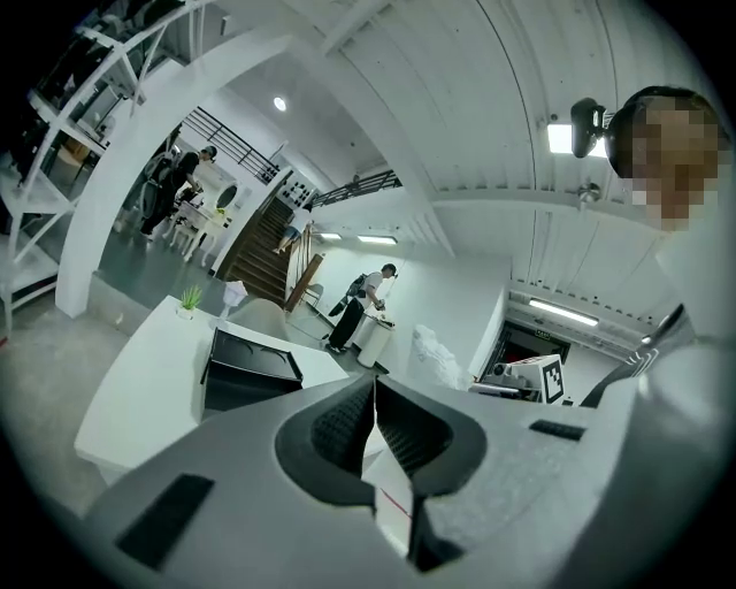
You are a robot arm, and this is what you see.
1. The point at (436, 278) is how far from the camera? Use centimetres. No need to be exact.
about 283 centimetres
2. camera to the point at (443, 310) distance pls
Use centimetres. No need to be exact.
about 254 centimetres
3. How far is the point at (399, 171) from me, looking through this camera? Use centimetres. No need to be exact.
about 171 centimetres
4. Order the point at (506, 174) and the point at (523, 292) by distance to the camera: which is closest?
the point at (506, 174)
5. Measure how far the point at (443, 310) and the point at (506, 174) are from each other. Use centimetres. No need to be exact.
about 194 centimetres
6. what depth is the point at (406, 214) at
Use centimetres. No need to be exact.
about 272 centimetres
